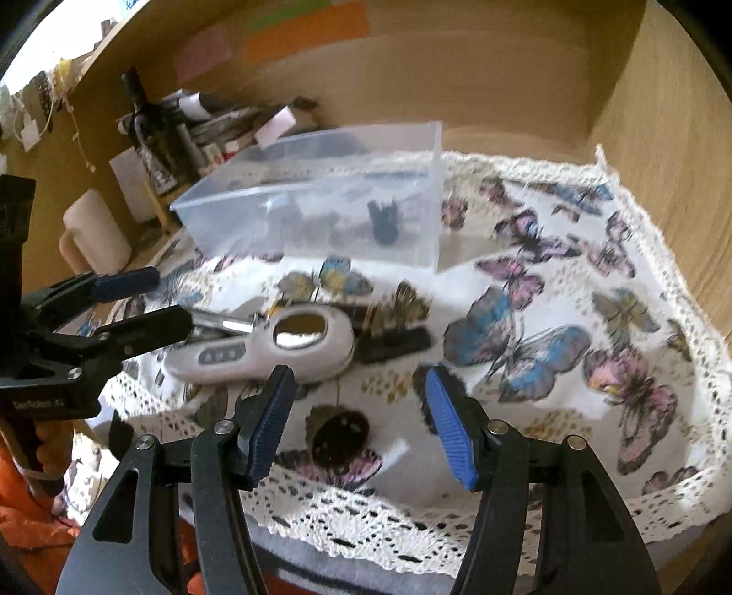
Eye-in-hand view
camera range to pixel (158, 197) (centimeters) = 37.5
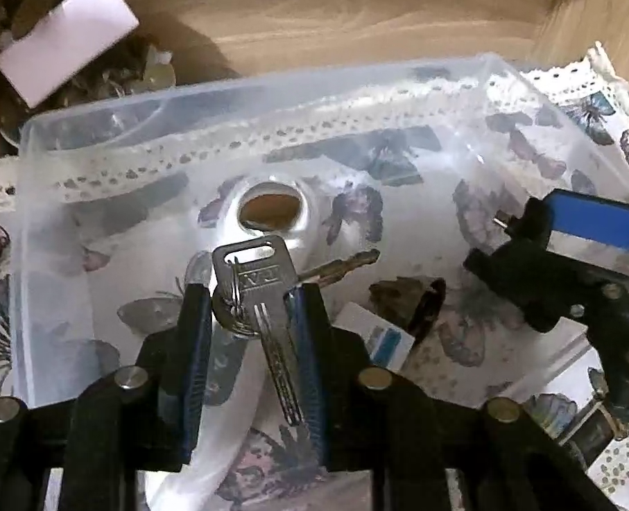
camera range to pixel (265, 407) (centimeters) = 16.3
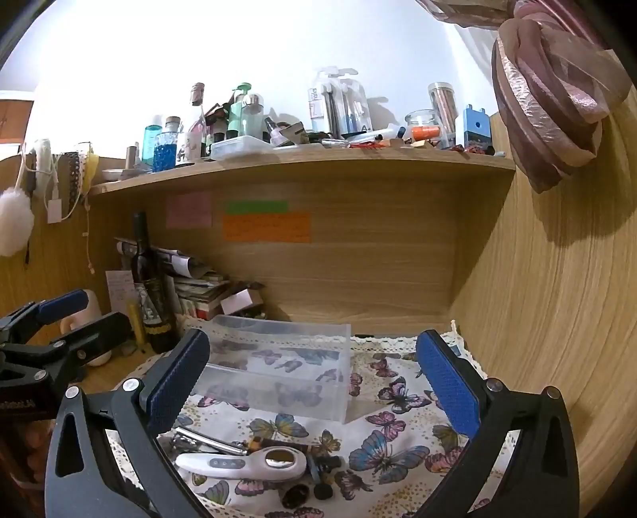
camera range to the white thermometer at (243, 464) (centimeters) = 19.2
